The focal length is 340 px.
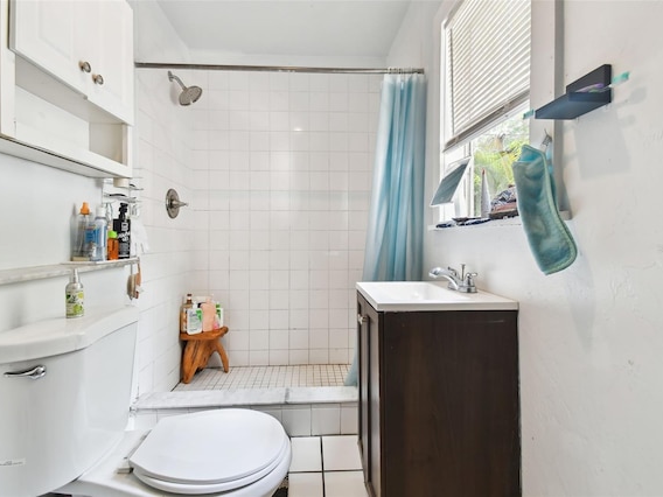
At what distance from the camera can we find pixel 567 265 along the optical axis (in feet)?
2.50

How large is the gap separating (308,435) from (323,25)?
247 cm

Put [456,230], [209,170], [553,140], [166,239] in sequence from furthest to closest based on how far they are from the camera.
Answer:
[209,170] → [166,239] → [456,230] → [553,140]

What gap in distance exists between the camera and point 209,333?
2304mm

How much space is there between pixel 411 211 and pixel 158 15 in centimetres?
193

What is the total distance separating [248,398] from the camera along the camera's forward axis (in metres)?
1.64

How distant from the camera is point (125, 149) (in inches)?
53.4

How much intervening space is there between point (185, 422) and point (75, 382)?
1.38ft

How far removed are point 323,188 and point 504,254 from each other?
1.66 metres

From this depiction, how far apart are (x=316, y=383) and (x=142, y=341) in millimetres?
1085

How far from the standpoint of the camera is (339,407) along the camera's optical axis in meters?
1.67

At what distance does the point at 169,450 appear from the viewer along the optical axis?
1041 mm

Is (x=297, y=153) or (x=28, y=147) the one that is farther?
(x=297, y=153)

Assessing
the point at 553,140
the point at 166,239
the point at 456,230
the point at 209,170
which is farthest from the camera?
the point at 209,170

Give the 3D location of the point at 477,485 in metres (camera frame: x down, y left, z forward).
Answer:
(0.70, -0.43, 1.00)

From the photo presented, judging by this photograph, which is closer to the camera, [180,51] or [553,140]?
[553,140]

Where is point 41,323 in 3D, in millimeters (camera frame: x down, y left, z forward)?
(223, 859, 992)

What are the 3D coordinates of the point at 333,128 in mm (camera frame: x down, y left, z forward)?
(-901, -11, 2563)

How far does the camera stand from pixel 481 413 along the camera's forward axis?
101 centimetres

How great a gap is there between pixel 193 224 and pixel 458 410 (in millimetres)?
2135

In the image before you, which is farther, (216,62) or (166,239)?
(216,62)

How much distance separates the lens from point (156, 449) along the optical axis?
3.42ft

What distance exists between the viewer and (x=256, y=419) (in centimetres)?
124
